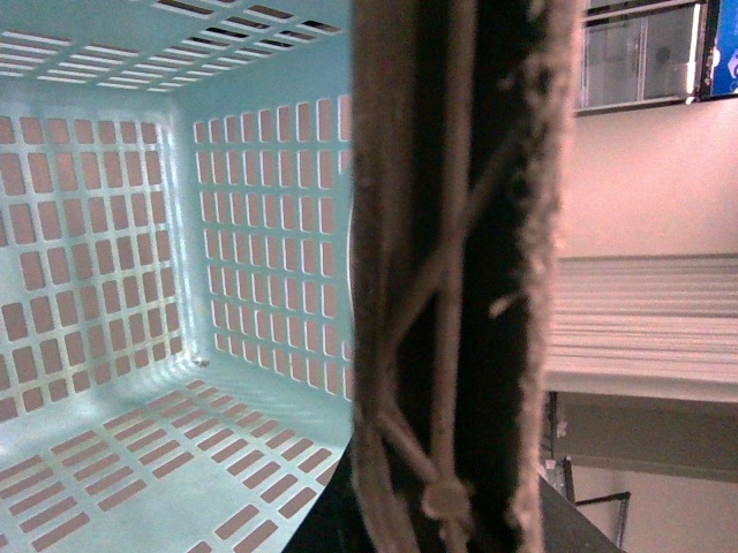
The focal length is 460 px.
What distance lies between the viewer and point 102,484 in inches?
10.30

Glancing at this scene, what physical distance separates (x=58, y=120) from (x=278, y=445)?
235 millimetres

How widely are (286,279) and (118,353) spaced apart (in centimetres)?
13.2

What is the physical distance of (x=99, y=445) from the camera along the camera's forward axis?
0.942ft

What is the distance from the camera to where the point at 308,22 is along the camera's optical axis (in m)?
0.204

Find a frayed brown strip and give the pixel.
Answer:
(460, 288)

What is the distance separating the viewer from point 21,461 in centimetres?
27.6

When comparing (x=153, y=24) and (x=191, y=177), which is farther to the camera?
(x=191, y=177)

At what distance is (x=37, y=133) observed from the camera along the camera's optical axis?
258mm

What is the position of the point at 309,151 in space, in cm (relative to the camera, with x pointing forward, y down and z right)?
(26.8, -7.7, -3.4)

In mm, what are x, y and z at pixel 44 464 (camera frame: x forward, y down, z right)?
(272, 109, -194)

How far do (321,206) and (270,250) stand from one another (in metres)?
0.055

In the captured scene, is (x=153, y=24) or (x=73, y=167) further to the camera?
(x=73, y=167)

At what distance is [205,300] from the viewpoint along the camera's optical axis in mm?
354

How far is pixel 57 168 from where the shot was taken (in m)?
0.270

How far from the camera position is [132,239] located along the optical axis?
1.035 ft

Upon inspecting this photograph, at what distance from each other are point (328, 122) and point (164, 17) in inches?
3.64
